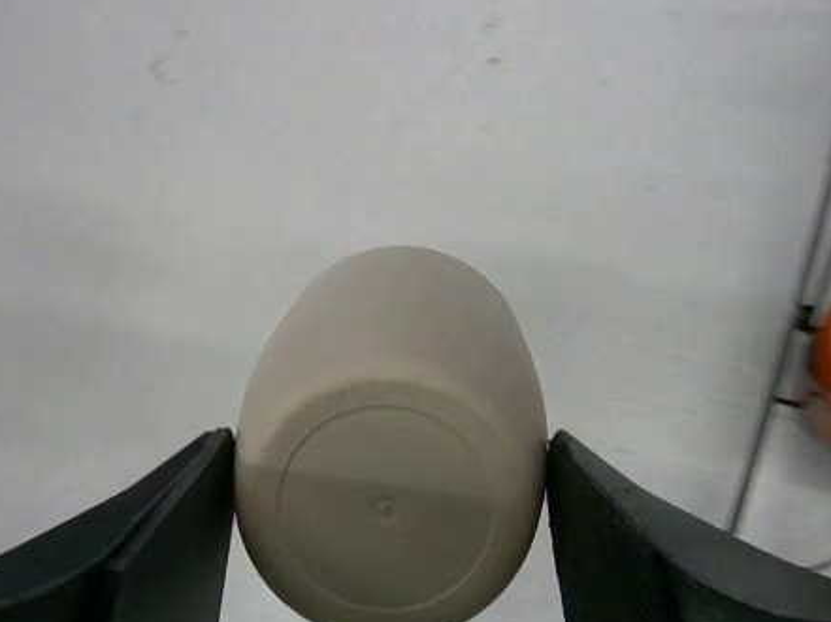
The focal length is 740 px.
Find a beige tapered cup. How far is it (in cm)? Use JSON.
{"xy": [394, 426], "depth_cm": 12.3}
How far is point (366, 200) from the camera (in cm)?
47.4
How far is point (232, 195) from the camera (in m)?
0.511
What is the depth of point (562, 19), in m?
0.456
